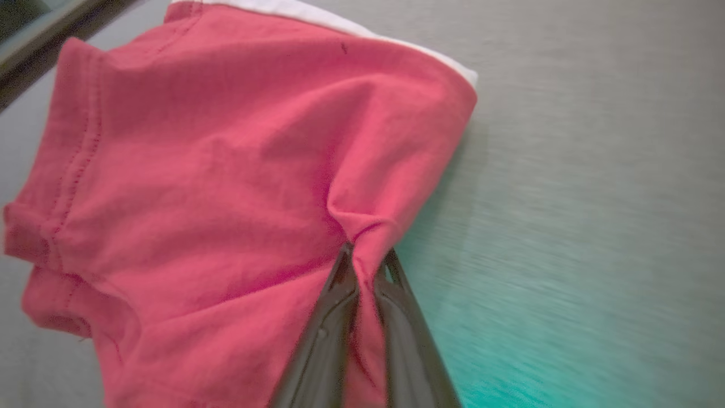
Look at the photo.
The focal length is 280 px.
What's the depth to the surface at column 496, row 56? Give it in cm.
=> 15.6 centimetres
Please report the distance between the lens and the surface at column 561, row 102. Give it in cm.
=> 13.1 centimetres
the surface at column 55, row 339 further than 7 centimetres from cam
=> yes
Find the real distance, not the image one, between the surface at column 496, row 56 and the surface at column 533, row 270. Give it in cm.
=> 12.6 centimetres
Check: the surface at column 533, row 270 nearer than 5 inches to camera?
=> yes
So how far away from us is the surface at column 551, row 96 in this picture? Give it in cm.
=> 13.5 centimetres
